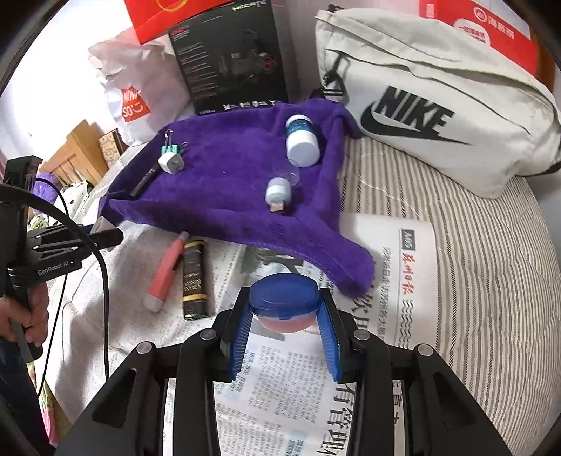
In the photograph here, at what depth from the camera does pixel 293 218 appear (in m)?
0.157

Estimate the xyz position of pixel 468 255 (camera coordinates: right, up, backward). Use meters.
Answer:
(0.178, -0.016, -0.153)

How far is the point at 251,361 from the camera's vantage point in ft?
0.459

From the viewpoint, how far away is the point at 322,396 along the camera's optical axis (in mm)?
116

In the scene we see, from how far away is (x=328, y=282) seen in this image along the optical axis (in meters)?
0.167

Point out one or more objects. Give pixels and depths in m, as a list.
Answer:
- newspaper (403, 281): 0.151 m
- blue lid (285, 296): 0.106 m

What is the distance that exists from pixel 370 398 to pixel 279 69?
40.9cm

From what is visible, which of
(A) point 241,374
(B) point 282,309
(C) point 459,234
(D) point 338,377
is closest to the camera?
(D) point 338,377

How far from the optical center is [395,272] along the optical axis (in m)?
0.156

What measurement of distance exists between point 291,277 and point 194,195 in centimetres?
18.9

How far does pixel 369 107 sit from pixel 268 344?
10.87 inches

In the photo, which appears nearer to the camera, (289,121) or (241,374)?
(241,374)

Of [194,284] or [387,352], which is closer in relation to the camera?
[387,352]

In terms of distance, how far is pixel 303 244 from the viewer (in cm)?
16.2

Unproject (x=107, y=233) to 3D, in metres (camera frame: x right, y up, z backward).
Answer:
(-0.185, 0.006, -0.169)

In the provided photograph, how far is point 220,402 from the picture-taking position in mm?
117

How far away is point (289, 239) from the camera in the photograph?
0.539ft

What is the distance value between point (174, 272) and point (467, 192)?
0.350 metres
